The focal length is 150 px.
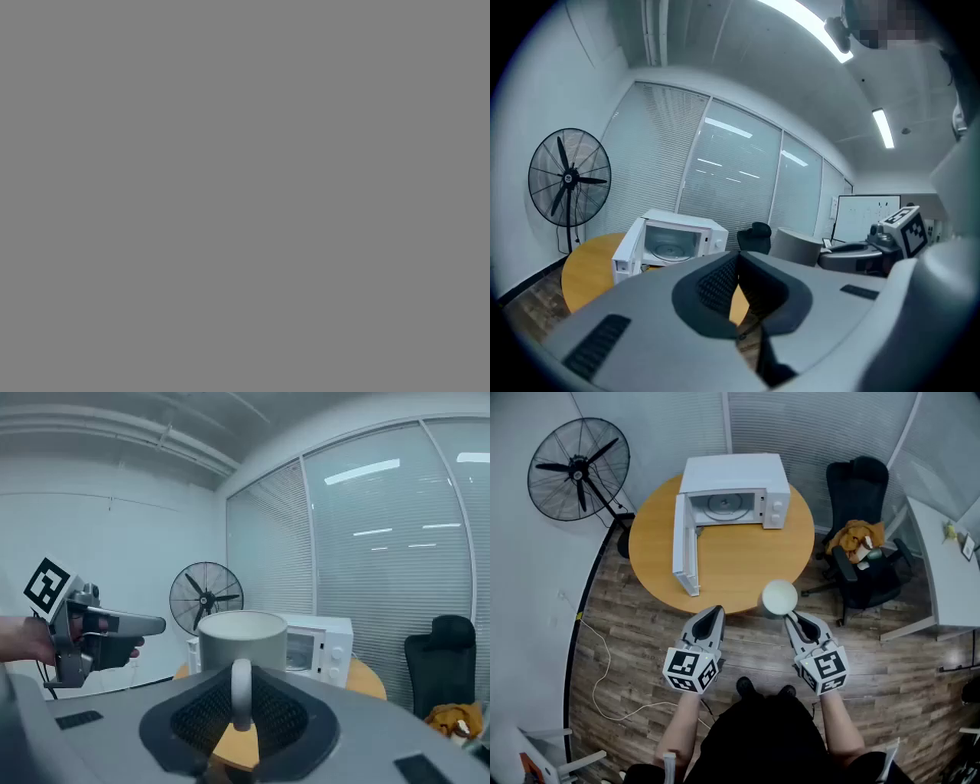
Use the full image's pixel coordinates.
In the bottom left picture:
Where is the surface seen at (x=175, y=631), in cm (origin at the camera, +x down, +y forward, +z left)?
(50.9, 166.1, 80.7)

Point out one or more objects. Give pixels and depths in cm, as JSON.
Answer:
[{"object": "cup", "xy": [241, 636], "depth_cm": 11.3}]

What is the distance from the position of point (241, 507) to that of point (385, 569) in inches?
62.14

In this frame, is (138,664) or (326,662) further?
(138,664)

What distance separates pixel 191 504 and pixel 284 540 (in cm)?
137.4

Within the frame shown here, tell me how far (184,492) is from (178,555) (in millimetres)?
893

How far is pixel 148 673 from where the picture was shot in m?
1.425

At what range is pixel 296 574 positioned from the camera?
49.53 inches

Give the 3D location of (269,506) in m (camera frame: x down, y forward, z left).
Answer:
(-0.826, 1.450, -0.248)

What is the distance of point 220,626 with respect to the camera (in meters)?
0.130

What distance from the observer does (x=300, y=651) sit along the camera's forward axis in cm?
79.7

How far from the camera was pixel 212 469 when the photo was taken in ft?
5.626

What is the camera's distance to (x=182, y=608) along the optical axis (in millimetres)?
1536

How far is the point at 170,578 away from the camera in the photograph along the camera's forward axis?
1.658 meters

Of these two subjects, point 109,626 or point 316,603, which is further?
point 316,603

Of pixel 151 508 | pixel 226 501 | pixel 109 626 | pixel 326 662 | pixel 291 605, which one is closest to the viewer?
pixel 109 626

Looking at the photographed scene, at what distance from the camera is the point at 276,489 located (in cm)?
138.2

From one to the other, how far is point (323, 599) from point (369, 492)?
0.859 meters
